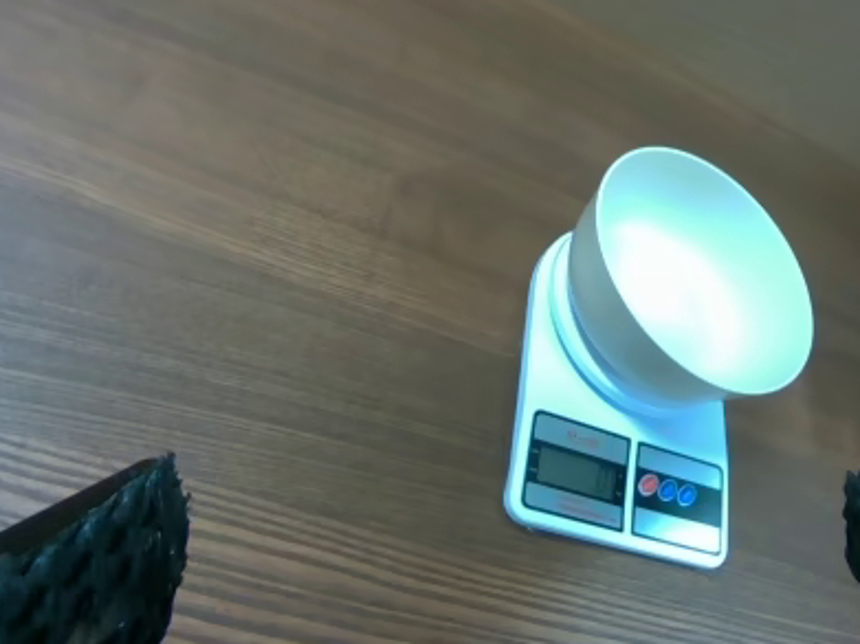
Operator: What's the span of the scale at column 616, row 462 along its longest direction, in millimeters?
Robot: I'd say 249 millimeters.
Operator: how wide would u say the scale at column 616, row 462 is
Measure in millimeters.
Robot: It measures about 158 millimeters.
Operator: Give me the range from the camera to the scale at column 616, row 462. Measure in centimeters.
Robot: Looks like 42 centimeters.
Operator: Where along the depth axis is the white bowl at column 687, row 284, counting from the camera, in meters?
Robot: About 0.50 meters.
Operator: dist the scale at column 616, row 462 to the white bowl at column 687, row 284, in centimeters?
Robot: Just about 14 centimeters.
